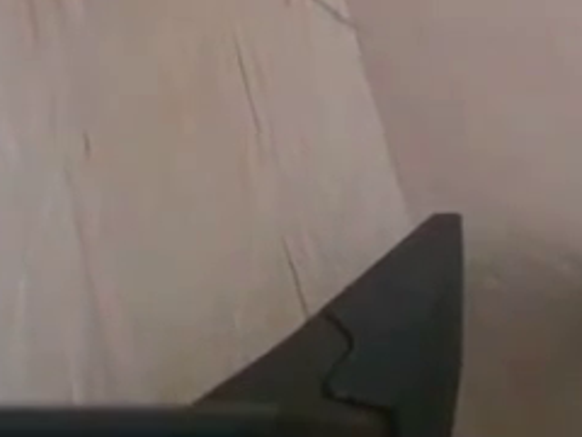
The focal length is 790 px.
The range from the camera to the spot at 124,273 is 123 millimetres.
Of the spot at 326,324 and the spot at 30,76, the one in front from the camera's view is the spot at 326,324.
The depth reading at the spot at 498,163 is 112 millimetres.
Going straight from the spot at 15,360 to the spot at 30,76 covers 42 millimetres.
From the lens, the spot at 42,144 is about 129 millimetres away.
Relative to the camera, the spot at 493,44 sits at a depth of 115 millimetres.
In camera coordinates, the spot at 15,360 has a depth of 125 millimetres.
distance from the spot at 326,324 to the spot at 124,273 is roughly 54 millimetres
